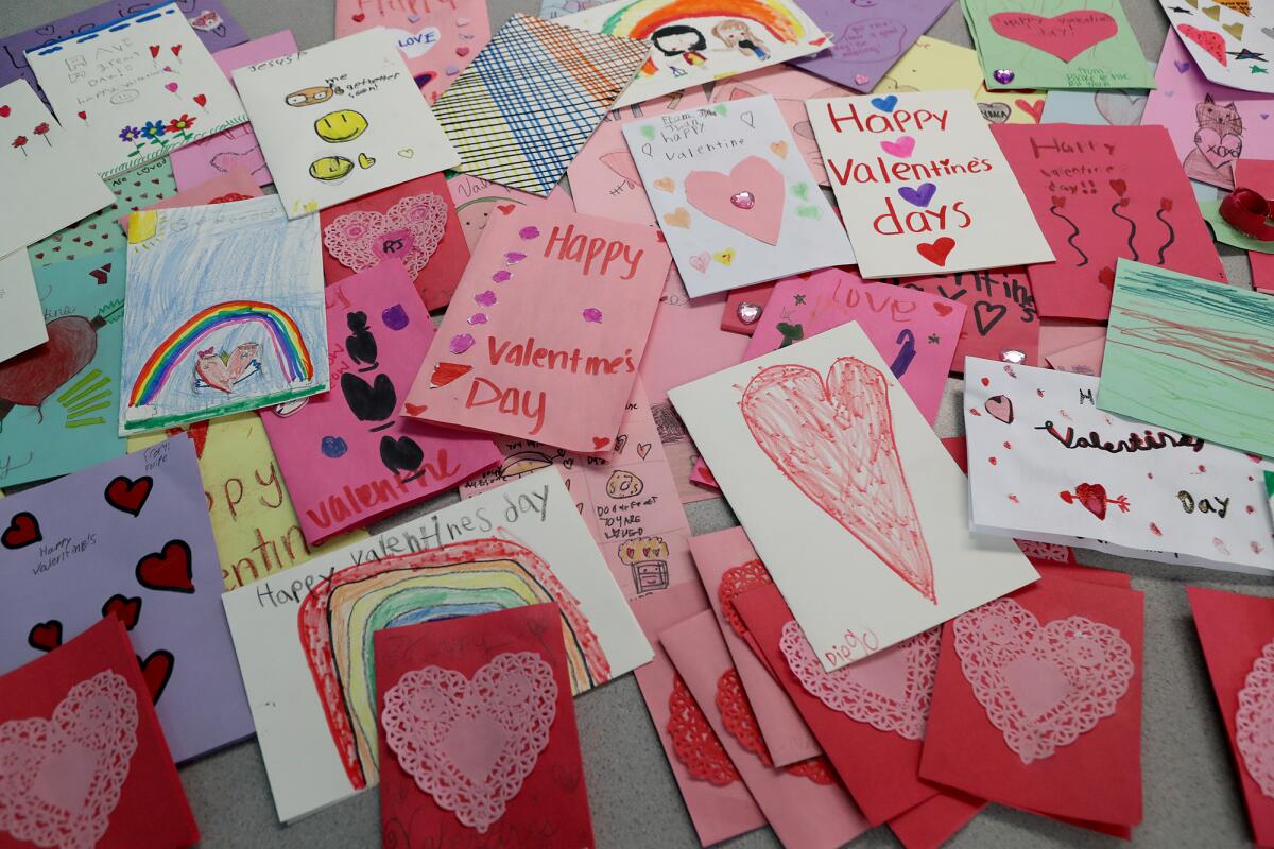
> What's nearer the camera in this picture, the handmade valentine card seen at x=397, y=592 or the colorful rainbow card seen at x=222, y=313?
The handmade valentine card.
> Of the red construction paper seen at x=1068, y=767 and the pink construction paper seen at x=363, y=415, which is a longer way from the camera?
The pink construction paper.
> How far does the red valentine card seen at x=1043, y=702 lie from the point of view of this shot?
56.4 cm.
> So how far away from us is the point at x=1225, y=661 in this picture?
58.0 cm.
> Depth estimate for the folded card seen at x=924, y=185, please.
75.1 cm.
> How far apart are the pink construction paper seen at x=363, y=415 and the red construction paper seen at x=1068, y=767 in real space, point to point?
45.9 cm.
